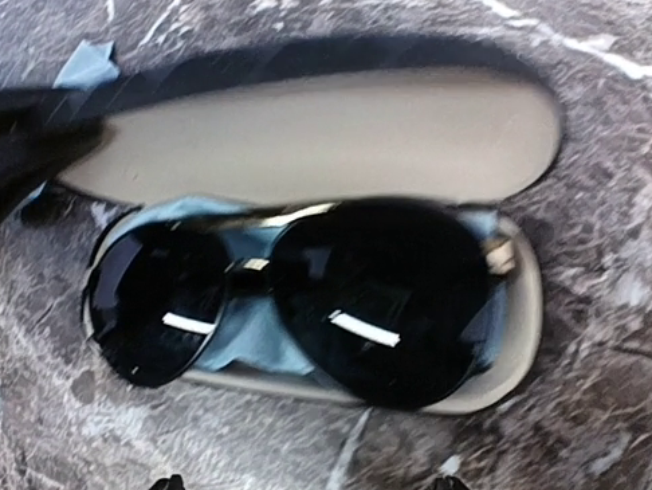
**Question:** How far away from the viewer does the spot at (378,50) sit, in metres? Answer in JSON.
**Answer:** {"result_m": 0.077}

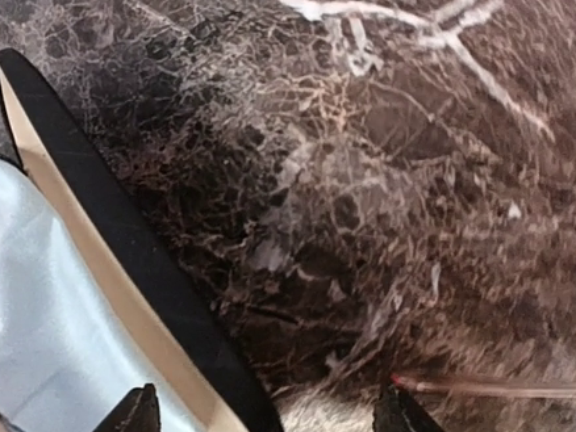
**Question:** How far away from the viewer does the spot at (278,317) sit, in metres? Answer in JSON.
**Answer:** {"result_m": 0.143}

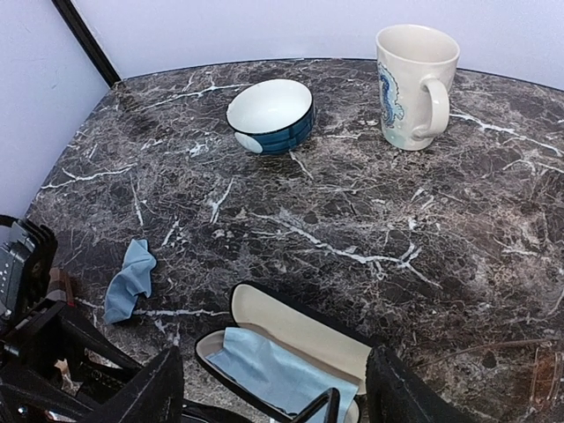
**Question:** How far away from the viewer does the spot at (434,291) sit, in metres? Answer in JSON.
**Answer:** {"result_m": 0.266}

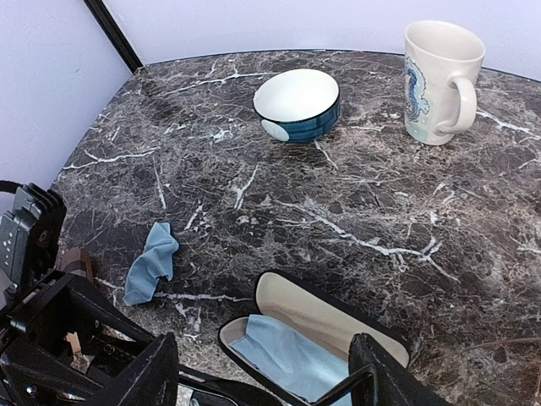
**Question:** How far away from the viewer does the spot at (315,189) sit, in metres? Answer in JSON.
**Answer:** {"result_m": 0.346}

